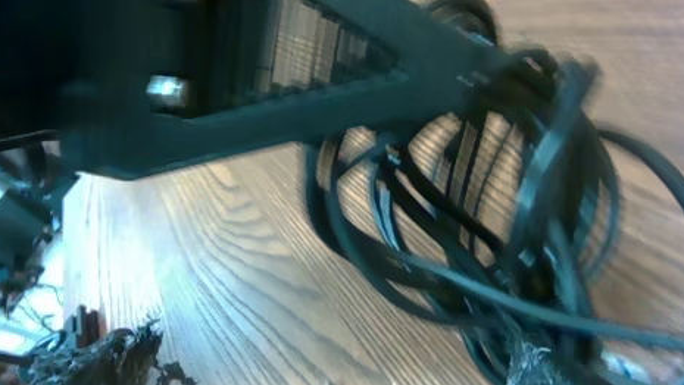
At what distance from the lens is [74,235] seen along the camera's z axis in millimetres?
672

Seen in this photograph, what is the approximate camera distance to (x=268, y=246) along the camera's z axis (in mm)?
371

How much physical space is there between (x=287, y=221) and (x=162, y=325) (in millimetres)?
146

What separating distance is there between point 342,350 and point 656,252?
164 mm

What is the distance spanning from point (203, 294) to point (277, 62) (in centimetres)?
32.6

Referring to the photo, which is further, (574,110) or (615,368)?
(615,368)

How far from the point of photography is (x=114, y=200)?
64.2 cm

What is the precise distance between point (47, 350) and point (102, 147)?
446 mm

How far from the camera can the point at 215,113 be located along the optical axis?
10.0 centimetres

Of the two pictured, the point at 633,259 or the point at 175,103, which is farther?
the point at 633,259

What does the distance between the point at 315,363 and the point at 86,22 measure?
0.782 ft

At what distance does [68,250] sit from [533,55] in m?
0.695

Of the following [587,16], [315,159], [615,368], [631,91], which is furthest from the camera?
[587,16]

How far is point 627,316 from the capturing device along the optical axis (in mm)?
195

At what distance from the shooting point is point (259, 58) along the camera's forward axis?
0.329 ft

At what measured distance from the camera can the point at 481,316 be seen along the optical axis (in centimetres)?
13.6

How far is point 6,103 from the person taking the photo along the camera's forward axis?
0.085 m

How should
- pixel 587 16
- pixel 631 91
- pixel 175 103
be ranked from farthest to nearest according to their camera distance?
1. pixel 587 16
2. pixel 631 91
3. pixel 175 103

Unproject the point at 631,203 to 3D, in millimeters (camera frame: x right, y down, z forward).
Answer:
(131, 5, 217)

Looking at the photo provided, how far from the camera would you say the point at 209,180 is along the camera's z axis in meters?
0.494

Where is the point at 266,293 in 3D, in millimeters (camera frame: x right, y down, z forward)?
(-54, 72, 342)

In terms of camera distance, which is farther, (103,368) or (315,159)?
(315,159)

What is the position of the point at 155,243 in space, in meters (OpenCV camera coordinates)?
(-0.195, 0.053, 0.496)
